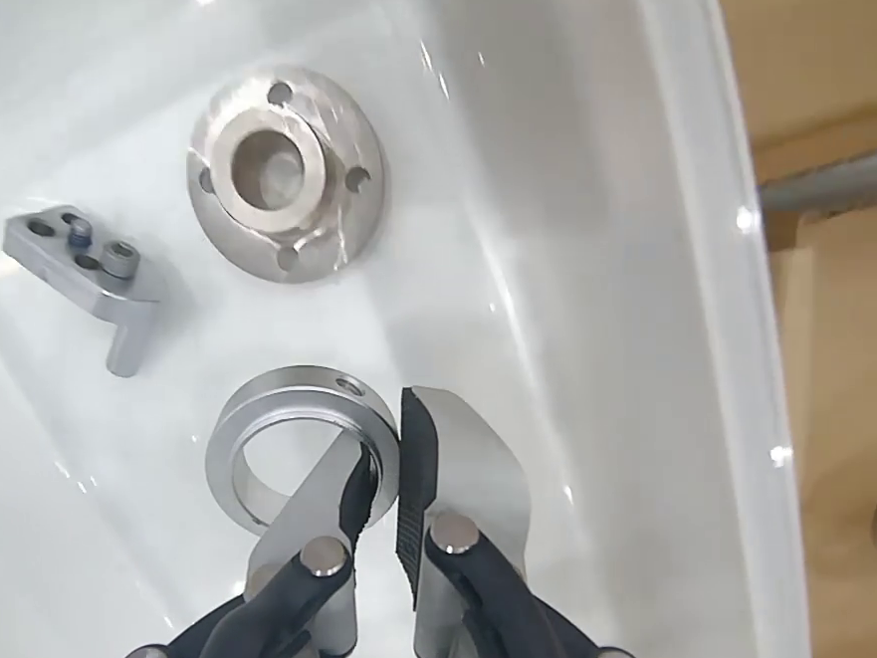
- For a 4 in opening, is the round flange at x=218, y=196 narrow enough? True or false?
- true
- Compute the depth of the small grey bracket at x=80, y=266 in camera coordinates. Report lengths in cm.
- approximately 13.7 cm
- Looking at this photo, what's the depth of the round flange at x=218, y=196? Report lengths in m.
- approximately 0.135 m
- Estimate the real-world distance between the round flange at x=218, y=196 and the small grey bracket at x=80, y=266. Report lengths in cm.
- approximately 4.6 cm
